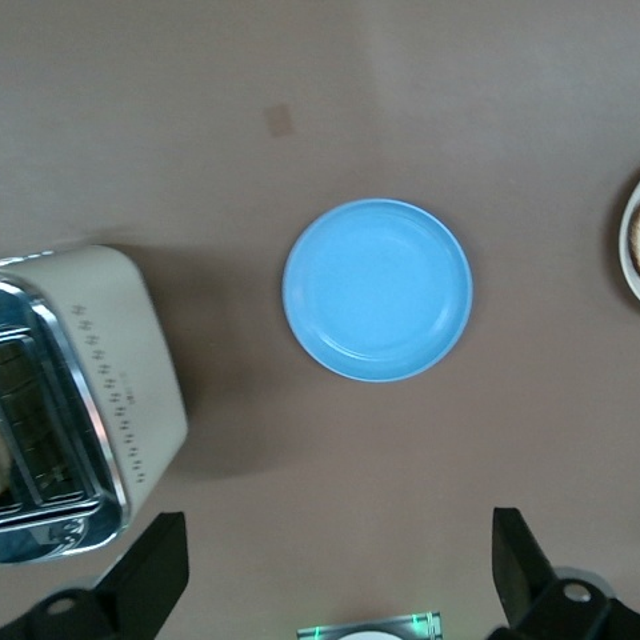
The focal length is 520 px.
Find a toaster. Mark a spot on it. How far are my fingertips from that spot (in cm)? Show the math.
Where the fingertips would meet: at (343, 520), depth ≈ 16.4 cm
Toaster: at (56, 347), depth ≈ 39.1 cm
Ahead = object depth − fingertip depth = 39.1 − 16.4 = 22.7 cm
Right of the fingertips ≈ -23.3 cm
Down from the fingertips ≈ -4.6 cm
Total distance = √(ahead² + right² + down²) = √(22.7² + (-23.3)² + (-4.6)²) = 32.9 cm
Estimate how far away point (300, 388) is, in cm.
60.0
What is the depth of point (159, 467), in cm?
50.3
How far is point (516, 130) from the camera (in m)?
0.53
